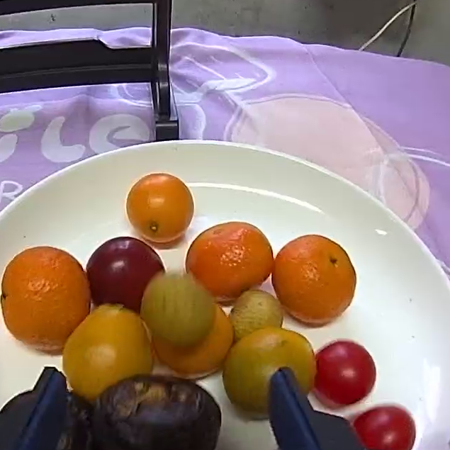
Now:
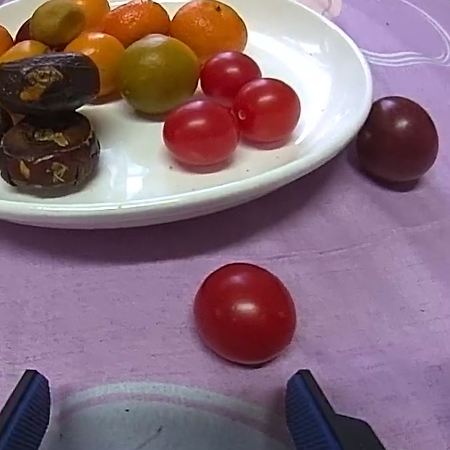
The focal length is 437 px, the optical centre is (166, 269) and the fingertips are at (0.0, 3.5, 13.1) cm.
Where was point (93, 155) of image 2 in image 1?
out of view
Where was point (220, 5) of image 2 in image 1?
[335, 250]
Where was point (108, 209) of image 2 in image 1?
out of view
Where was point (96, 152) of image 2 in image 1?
out of view
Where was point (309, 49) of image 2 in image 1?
[409, 295]
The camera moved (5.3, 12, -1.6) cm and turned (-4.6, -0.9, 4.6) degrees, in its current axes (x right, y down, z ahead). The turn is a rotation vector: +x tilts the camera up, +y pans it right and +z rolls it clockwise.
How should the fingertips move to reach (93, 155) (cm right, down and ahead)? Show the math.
Same point in image 1: out of view, so can't triangulate
Depth by eye: about 17.1 cm
Right of the camera: about -3.0 cm
Down from the camera: about -4.6 cm
From the fingertips = (right, down, depth) - fingertips = (-3.0, -4.6, 17.1) - (0.0, 3.5, 13.1) = (-3.0, -8.1, 4.0) cm
Would the fingertips close on that exact spot? no
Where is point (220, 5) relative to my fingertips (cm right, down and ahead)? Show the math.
Same point in image 1: (335, 250)
Lens distortion: too large to triangulate
Depth by eye: about 21.4 cm
Right of the camera: about 3.1 cm
Down from the camera: about -15.0 cm
From the fingertips = (right, down, depth) - fingertips = (3.1, -15.0, 21.4) - (0.0, 3.5, 13.1) = (3.1, -18.5, 8.3) cm
Would the fingertips close on that exact spot? no
